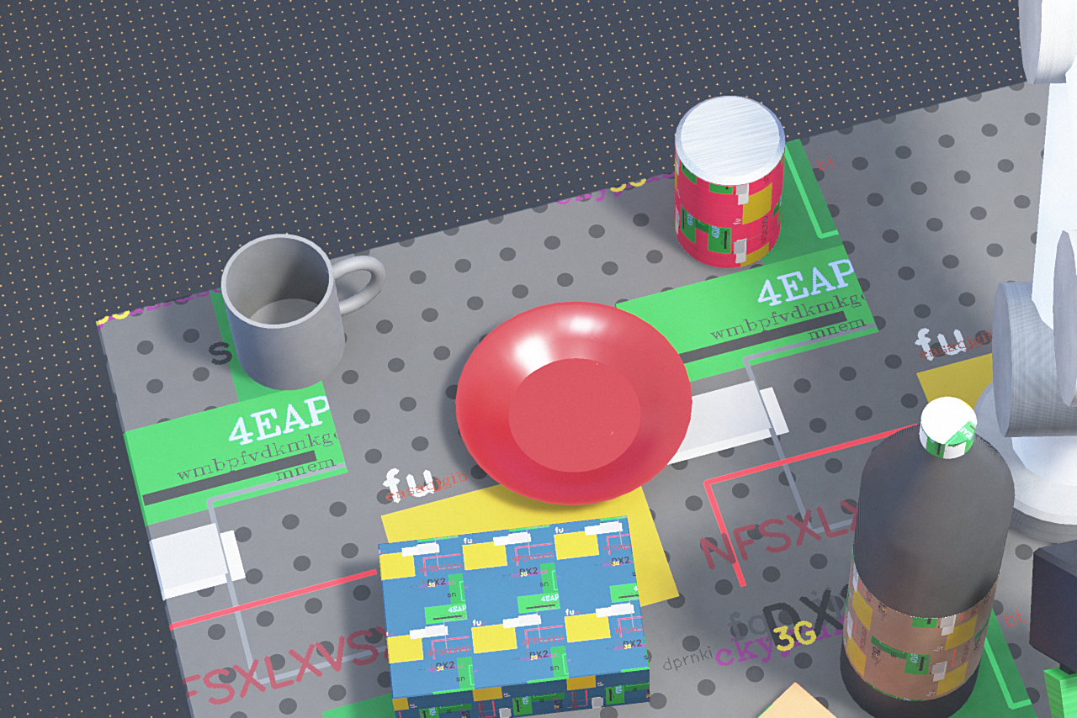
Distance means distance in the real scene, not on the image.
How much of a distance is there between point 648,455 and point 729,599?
0.375 feet

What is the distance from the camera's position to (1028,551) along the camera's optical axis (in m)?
1.90

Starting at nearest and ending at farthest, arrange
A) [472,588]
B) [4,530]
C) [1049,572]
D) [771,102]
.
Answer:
[1049,572], [472,588], [4,530], [771,102]

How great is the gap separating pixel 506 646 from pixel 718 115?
39.7cm

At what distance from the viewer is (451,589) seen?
1.84m

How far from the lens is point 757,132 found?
194.8 centimetres

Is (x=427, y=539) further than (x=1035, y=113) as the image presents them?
No

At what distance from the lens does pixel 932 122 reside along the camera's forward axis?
2082mm

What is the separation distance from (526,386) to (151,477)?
0.855 feet

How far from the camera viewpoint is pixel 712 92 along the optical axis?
2955 mm

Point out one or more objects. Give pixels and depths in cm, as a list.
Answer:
- can [729, 182]: 193.1 cm
- bottle [925, 566]: 165.1 cm

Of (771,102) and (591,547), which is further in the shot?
(771,102)

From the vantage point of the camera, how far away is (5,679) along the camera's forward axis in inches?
103.95

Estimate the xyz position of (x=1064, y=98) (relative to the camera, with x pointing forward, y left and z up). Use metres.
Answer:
(1.679, -0.304, 0.151)

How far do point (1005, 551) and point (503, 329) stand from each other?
14.53 inches

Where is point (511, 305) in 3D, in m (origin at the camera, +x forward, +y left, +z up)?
(2.014, 0.018, 0.037)

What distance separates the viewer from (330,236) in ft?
9.45

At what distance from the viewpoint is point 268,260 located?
1.98 m
